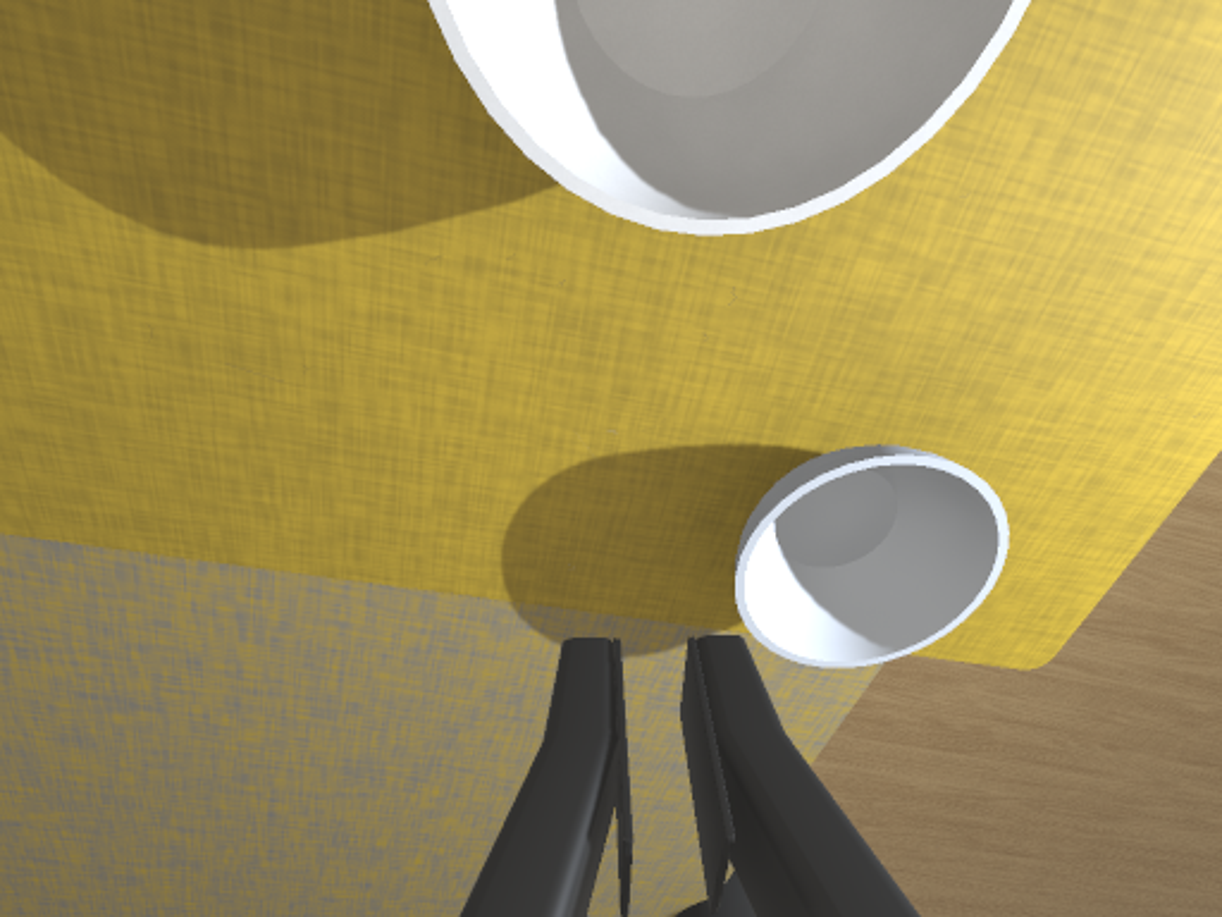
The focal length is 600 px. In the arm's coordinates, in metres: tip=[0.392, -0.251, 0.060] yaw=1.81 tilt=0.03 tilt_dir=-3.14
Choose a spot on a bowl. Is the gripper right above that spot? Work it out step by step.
Bowl: pixel (867, 555)
Where the gripper would land: (618, 406)
Offset right in the image ≈ 0.093 m
Offset up in the image ≈ -0.060 m
Image right, in the arm's axes = (cos(yaw), sin(yaw)) = (cos(1.81), sin(1.81)) = (-0.237, 0.972)
Image up, in the arm's axes = (-sin(yaw), cos(yaw)) = (-0.972, -0.237)
Move = offset right × image right + offset up × image up = 0.093 × (-0.237, 0.972) + (-0.060) × (-0.972, -0.237) = (0.036, 0.105) m
New position = tip + move = (0.392, -0.251) + (0.036, 0.105) = (0.428, -0.146) m
Length of the move = √(0.036² + 0.105²) = 0.111 m
Lined up (within 0.02 m)? 0.111 ≥ 0.02, so no
